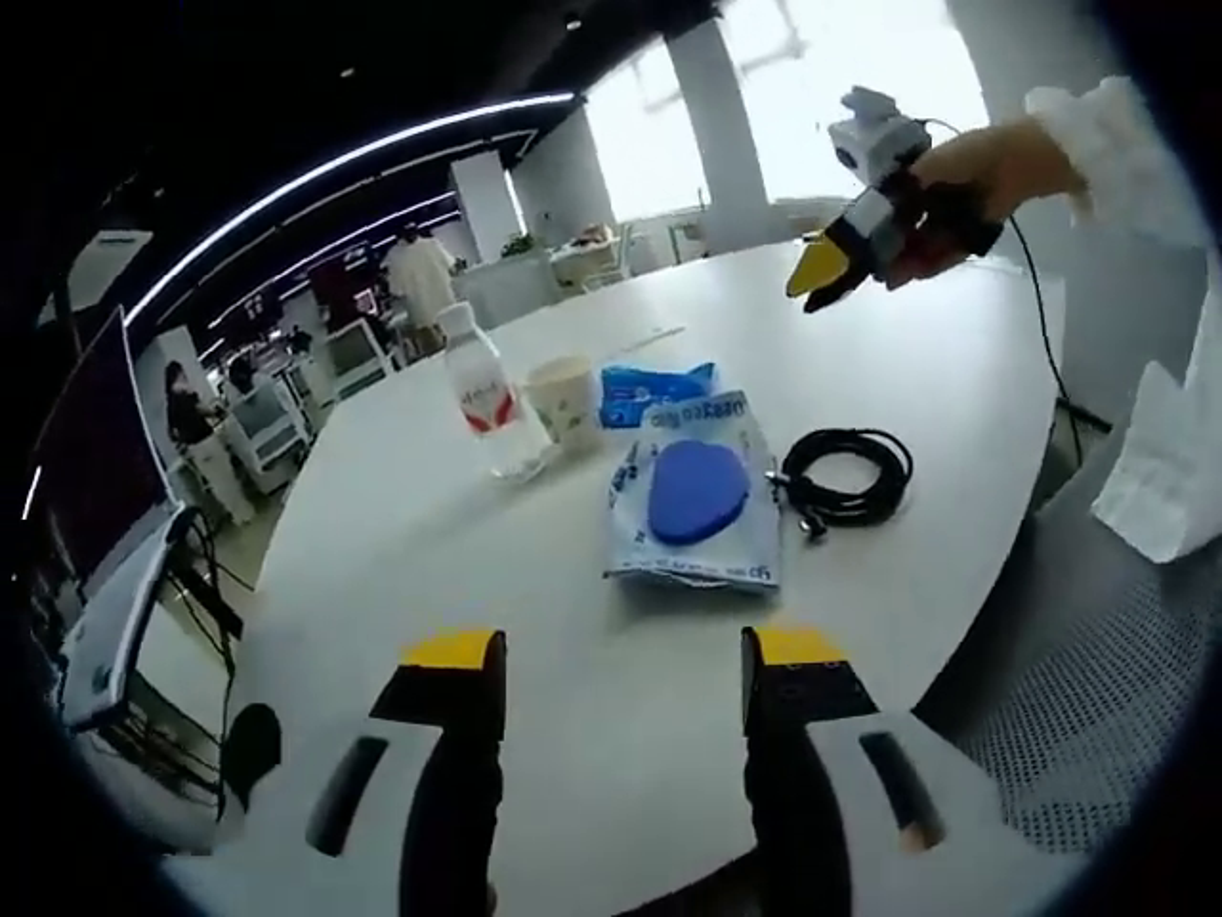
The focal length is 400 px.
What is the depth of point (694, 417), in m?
0.371
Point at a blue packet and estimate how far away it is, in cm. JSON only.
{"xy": [634, 390], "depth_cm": 45.0}
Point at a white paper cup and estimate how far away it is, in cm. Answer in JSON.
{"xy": [558, 386], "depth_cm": 35.4}
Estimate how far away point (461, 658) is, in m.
0.089
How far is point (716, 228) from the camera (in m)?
2.942
